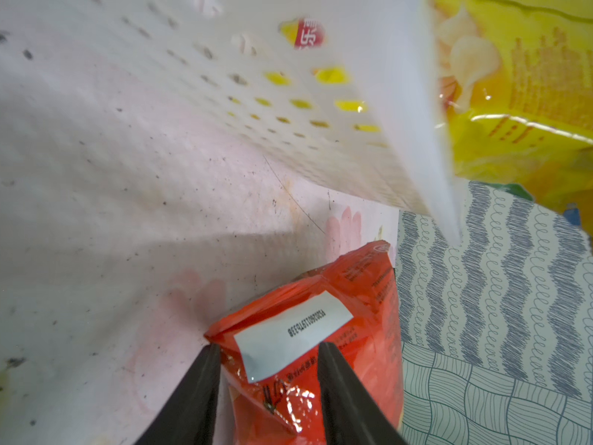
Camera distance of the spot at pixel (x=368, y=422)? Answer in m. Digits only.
0.064
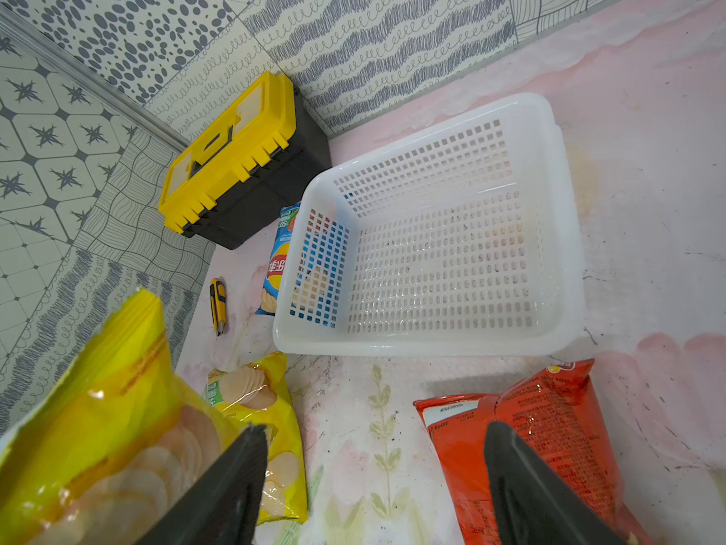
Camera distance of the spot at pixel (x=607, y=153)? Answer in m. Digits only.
0.351
